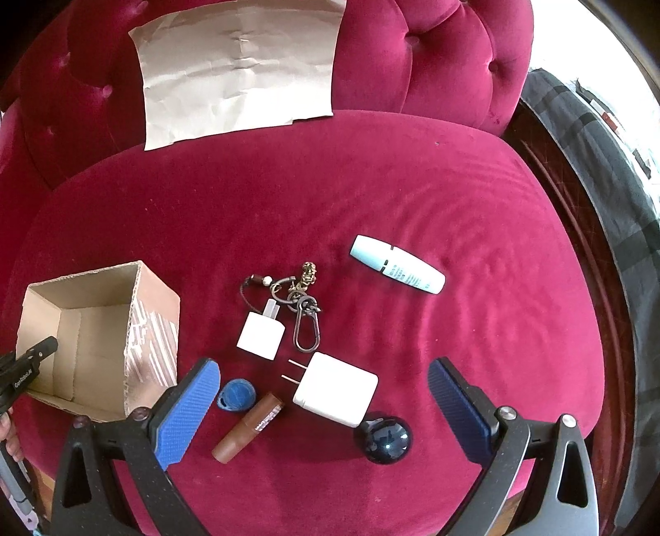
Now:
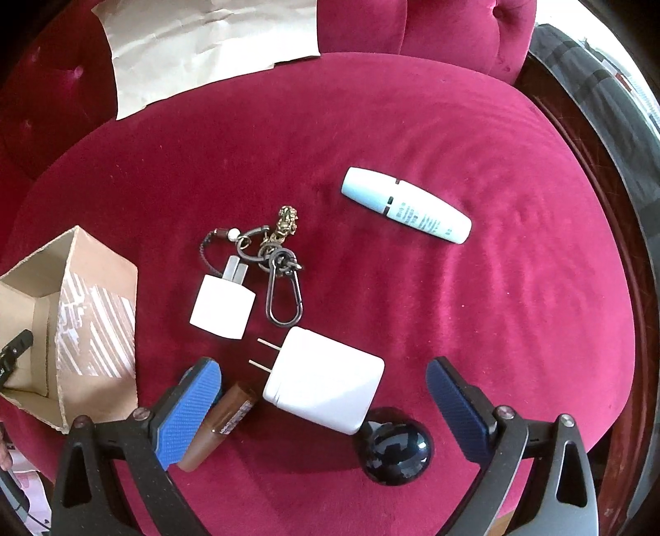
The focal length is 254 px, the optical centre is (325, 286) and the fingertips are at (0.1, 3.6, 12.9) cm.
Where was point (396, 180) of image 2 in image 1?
[391, 247]
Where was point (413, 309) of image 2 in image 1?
[400, 342]
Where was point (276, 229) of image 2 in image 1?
[301, 280]
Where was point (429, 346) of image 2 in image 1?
[411, 369]
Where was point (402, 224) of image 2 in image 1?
[393, 280]
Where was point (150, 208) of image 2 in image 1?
[188, 246]
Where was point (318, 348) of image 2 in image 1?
[334, 367]
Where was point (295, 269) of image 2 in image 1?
[316, 311]
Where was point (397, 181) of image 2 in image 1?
[392, 247]
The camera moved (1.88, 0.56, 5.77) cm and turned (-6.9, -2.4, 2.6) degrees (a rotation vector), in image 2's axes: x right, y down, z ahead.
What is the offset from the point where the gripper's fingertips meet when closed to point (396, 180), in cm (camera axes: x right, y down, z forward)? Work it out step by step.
In image 1: (391, 247)
Lens distortion: too large to triangulate
Depth ≈ 14.7 cm
Right of the camera ≈ 4.5 cm
Down from the camera ≈ -6.7 cm
From the fingertips = (right, down, depth) - fingertips = (4.5, -6.7, 14.7) - (0.1, 3.6, 12.9) = (4.4, -10.3, 1.8) cm
Is that point where the fingertips would close? no
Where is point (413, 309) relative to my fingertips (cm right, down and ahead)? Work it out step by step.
In image 1: (400, 342)
Lens distortion: small
With the camera's turn undone = (400, 342) rotated by (6.9, 2.4, -2.6) degrees = (412, 307)
Parallax in y = 307 - 309 = -2 px, too small to triangulate
Depth ≈ 15.0 cm
Right of the camera ≈ 5.4 cm
Down from the camera ≈ 1.5 cm
From the fingertips = (right, down, depth) - fingertips = (5.4, 1.5, 15.0) - (0.1, 3.6, 12.9) = (5.3, -2.1, 2.1) cm
Is that point where the fingertips would close? no
